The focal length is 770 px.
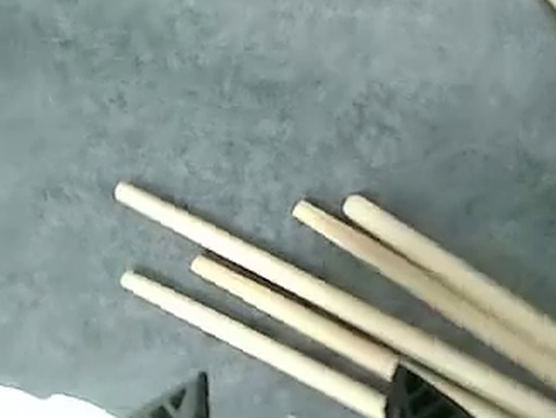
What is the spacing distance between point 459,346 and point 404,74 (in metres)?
0.067

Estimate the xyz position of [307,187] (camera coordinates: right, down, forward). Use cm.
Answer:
(0.7, -0.5, 18.9)

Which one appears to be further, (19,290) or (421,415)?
(19,290)

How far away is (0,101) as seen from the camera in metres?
0.194

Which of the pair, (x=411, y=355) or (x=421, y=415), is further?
(x=411, y=355)

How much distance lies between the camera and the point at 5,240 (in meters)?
0.192

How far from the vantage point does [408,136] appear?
0.620ft

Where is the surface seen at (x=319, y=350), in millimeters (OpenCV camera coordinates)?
(10, 34, 186)

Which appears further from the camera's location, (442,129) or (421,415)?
(442,129)

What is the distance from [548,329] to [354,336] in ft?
0.149

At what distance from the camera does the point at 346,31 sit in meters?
0.191

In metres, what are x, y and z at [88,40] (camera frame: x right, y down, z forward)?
(-0.047, -0.041, 0.194)

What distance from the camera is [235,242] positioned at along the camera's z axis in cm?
18.5

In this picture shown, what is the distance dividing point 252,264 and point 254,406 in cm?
3.5

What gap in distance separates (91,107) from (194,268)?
4.7cm

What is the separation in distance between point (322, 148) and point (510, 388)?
2.88 inches

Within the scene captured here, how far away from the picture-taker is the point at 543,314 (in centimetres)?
18.5

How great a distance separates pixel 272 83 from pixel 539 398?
10.0 centimetres

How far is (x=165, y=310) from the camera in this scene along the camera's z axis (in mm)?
188

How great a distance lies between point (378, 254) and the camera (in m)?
0.184

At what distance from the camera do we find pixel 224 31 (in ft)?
0.631
